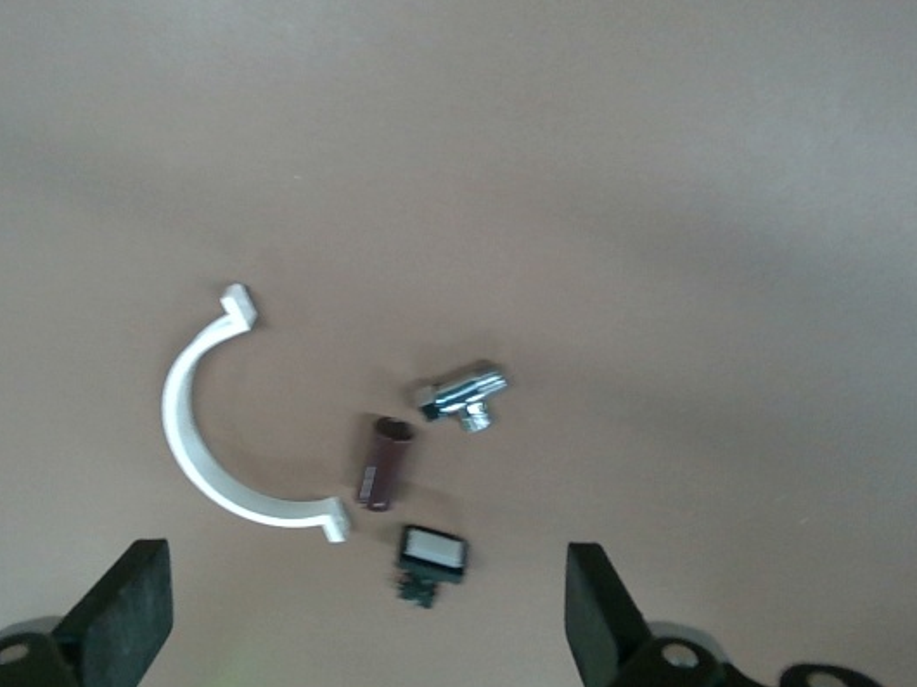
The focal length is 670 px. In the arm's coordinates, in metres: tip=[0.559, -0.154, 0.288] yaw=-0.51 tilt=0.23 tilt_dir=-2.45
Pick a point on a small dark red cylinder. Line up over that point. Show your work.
Small dark red cylinder: pixel (391, 440)
Where the gripper would land: (430, 288)
Error right in the image ≈ -0.027 m
Error up in the image ≈ -0.100 m
Image right, in the arm's axes = (cos(yaw), sin(yaw)) = (cos(-0.51), sin(-0.51)) = (0.873, -0.488)
Image up, in the arm's axes = (-sin(yaw), cos(yaw)) = (0.488, 0.873)
Move = error right * image right + error up * image up = -0.027 * (0.873, -0.488) + (-0.100) * (0.488, 0.873) = (-0.072, -0.074) m
New position = tip + move = (0.559, -0.154) + (-0.072, -0.074) = (0.487, -0.228) m
Length of the move = sqrt((-0.072)^2 + (-0.074)^2) = 0.103 m
Lined up already (within 0.02 m)? 0.103 >= 0.02, so no
